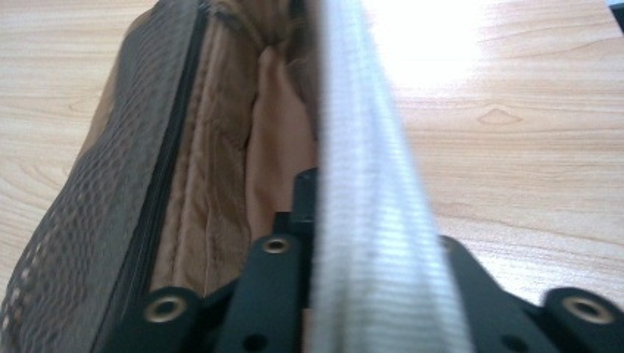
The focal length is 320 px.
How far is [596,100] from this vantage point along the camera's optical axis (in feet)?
0.553

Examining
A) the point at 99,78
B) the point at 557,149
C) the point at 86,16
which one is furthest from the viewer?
the point at 86,16

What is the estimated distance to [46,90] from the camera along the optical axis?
0.237 m

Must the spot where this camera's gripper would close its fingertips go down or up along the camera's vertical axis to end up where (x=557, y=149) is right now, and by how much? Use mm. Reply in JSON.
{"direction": "up", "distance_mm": 20}

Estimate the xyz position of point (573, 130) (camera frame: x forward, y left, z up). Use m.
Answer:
(0.161, -0.133, 0.023)

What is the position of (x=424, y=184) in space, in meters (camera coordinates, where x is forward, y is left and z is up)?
(0.156, -0.055, -0.004)

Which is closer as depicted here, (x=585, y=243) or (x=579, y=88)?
(x=585, y=243)

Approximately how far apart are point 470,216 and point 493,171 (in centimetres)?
2.9

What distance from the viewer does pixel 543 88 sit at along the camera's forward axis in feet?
0.581

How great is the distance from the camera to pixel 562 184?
0.147 m

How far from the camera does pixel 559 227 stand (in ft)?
0.451

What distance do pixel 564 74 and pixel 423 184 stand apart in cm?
11.1

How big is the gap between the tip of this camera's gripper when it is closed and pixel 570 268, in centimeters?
10.2

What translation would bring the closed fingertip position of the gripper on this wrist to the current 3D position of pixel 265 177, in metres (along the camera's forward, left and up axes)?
(0.051, 0.032, 0.006)

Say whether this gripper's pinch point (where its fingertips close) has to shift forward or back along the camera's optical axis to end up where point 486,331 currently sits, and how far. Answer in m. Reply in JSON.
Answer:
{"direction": "back", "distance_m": 0.061}

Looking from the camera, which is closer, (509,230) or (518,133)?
(509,230)

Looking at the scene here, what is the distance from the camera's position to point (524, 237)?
137 mm

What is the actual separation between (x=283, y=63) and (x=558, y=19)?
0.179 metres

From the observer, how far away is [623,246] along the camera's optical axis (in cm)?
13.1

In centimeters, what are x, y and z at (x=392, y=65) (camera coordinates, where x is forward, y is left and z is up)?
(20.3, -5.1, 7.0)

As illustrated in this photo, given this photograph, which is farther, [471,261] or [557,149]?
[557,149]

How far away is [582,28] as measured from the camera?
197mm

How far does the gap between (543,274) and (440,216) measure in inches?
1.76

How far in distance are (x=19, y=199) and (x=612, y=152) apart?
0.317m

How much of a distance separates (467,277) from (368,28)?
0.202 metres

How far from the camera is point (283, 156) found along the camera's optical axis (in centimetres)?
16.9

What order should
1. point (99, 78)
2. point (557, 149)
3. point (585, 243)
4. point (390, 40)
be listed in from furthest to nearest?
1. point (99, 78)
2. point (390, 40)
3. point (557, 149)
4. point (585, 243)
